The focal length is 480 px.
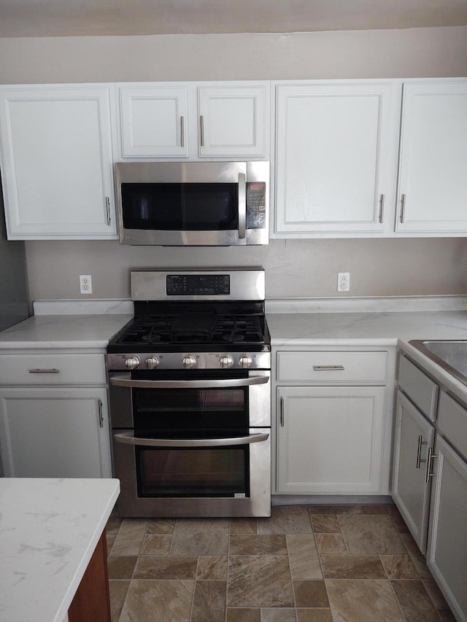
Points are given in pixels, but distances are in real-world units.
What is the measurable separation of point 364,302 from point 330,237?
51 cm

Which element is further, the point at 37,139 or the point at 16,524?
the point at 37,139

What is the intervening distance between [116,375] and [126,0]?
1648mm

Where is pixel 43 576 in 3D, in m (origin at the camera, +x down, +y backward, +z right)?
(0.39, -0.70, -0.28)

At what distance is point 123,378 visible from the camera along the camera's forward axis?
214 centimetres

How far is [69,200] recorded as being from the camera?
2350 millimetres

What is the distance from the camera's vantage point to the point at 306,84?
7.29 ft

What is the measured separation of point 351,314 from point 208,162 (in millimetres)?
1127

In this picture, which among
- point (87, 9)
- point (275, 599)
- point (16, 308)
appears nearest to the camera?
point (275, 599)

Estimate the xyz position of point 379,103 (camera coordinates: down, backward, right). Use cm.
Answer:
(-97, -223, 68)

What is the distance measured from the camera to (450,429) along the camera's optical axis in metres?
1.60

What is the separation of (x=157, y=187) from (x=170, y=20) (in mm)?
812

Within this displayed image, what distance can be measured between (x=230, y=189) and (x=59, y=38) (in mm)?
1249

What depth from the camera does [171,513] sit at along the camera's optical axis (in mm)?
2256

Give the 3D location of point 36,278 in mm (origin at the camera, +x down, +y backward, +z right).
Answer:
(-183, -2717, -1121)

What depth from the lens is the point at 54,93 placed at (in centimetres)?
225

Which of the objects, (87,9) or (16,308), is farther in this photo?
(16,308)

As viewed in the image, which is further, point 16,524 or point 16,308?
point 16,308

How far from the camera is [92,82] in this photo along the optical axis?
7.89 feet

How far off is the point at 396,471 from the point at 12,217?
2.23 meters

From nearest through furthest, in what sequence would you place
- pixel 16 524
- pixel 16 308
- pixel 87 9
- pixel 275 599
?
pixel 16 524
pixel 275 599
pixel 87 9
pixel 16 308

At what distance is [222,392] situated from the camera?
7.09 feet

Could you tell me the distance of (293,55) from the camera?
8.05 ft
